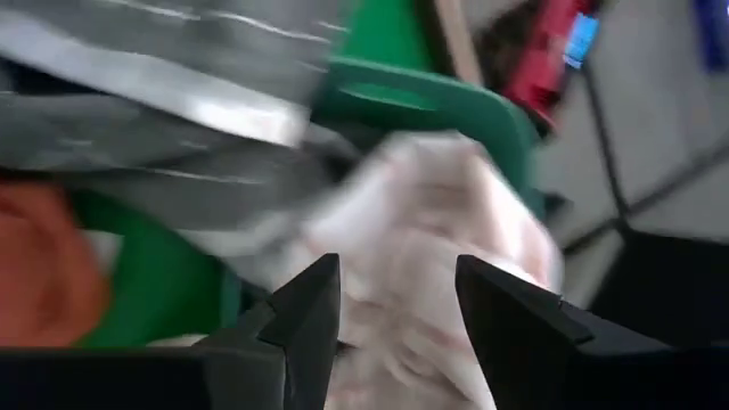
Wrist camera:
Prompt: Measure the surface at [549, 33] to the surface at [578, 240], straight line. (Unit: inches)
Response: 37.9

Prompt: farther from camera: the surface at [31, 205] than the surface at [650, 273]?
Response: no

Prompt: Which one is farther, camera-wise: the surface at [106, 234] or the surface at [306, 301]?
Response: surface at [106, 234]

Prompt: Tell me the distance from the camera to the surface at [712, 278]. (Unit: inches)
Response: 50.4

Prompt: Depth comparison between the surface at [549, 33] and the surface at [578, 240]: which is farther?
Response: surface at [578, 240]

